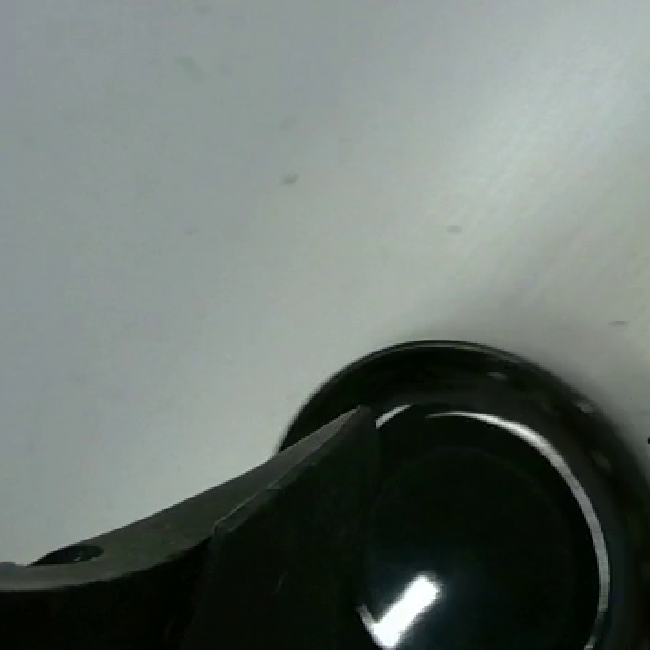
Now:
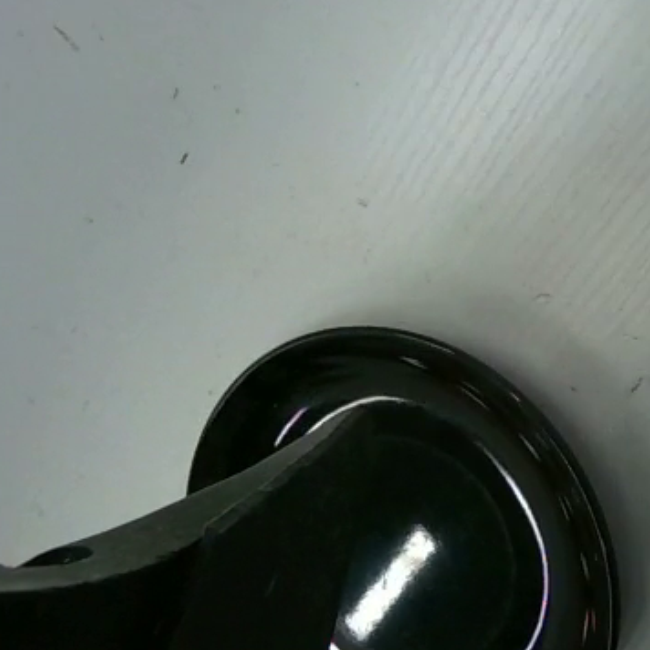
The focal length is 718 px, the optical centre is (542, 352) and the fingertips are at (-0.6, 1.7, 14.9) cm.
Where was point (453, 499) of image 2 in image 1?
[517, 509]
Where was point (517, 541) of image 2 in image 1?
[578, 552]
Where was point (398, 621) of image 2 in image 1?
[455, 627]
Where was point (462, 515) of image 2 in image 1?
[526, 525]
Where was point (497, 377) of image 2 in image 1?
[571, 395]
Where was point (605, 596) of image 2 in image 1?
out of view
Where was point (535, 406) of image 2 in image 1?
[607, 425]
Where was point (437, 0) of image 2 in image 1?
[541, 54]
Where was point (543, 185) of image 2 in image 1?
[626, 223]
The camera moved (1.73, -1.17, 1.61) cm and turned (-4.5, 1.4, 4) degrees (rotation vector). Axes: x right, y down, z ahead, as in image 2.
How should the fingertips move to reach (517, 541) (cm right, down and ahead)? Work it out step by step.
Same point in image 1: (578, 552)
Lens distortion: small
With the camera's turn undone = (578, 552) rotated by (4.5, -1.4, -4) degrees = (572, 490)
Shift in x = 572 - 517 = 55 px
Pixels from centre = 572 - 542 = 30 px
Depth = (focal length * move right - pixels from centre * move ahead) / shift = (718 * 1.73 - 30 * 1.61) / 55 = (1242.14 - 48.3) / 55 = 1193.84 / 55 = 21.7 cm
Right of the camera = (x - centre x) * depth / focal length = (517 - 542) * 21.7 / 718 = -0.8 cm
Down from the camera = (y - centre y) * depth / focal length = (541 - 352) * 21.7 / 718 = 5.7 cm
From the fingertips = (right, down, depth) - fingertips = (-0.8, 5.7, 21.7) - (-0.6, 1.7, 14.9) = (-0.2, 4.0, 6.8) cm
Would closing now pinch that exact spot? no
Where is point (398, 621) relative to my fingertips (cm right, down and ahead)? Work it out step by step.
Same point in image 1: (455, 627)
Lens distortion: small
With the camera's turn undone = (455, 627) rotated by (4.5, -1.4, -4) degrees = (457, 571)
Shift in x = 457 - 398 = 59 px
Pixels from centre = 457 - 542 = -85 px
Depth = (focal length * move right - pixels from centre * move ahead) / shift = (718 * 1.73 - (-85) * 1.61) / 59 = (1242.14 - (-136.85)) / 59 = 1378.99 / 59 = 23.4 cm
Right of the camera = (x - centre x) * depth / focal length = (398 - 542) * 23.4 / 718 = -4.7 cm
Down from the camera = (y - centre y) * depth / focal length = (621 - 352) * 23.4 / 718 = 8.8 cm
From the fingertips = (right, down, depth) - fingertips = (-4.7, 8.8, 23.4) - (-0.6, 1.7, 14.9) = (-4.1, 7.1, 8.5) cm
Would closing now pinch that exact spot? no
